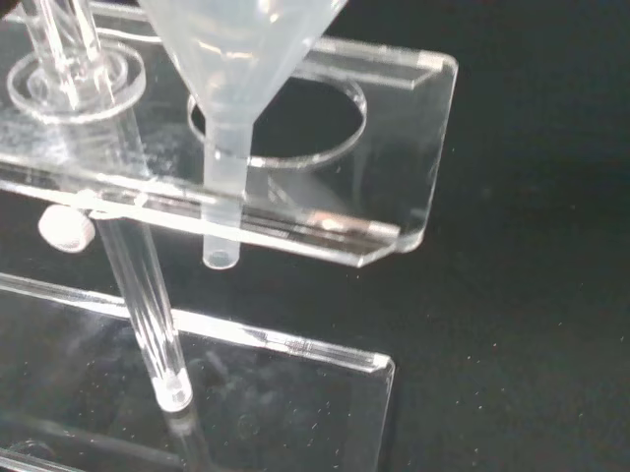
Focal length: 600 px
Would the spot at pixel (498, 418) be farther from the viewpoint than the spot at pixel (202, 142)?

yes

What is the depth value of the spot at pixel (61, 56)? Tell me briefly.

Close to 157 millimetres.

How far is the spot at pixel (61, 56) from the spot at pixel (39, 58)? Tell me briefly.

Approximately 7 millimetres.

please estimate depth for the spot at pixel (498, 30)
Tell me briefly.

Depth: 561 millimetres.

What's the distance to the spot at pixel (282, 364) from the camera position? Tell me briefly.

Approximately 306 millimetres.

Range to the spot at pixel (39, 58)? Answer in a sentence.

Its depth is about 159 millimetres.

So how far away from us is the spot at pixel (558, 233) in this picture? Tell me briefly.

Close to 379 millimetres.

